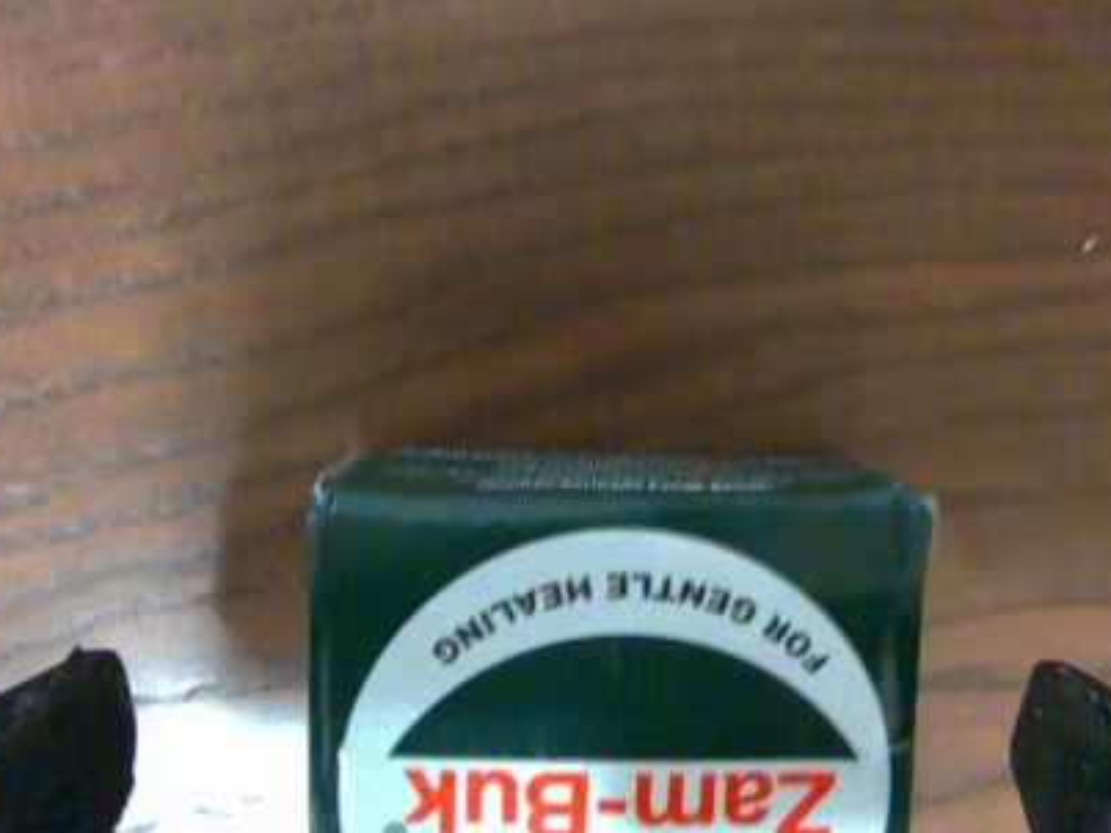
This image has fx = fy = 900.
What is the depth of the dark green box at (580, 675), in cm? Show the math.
True size: about 6.0 cm
Edge pixels: (312, 675), (916, 675)
Size in pixels = 916 - 312 = 604 px
Depth = focal length * true size / size in pixels = 900 * 6.0 / 604 = 8.9 cm
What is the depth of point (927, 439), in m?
0.113
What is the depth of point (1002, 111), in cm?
10.9
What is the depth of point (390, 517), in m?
0.086
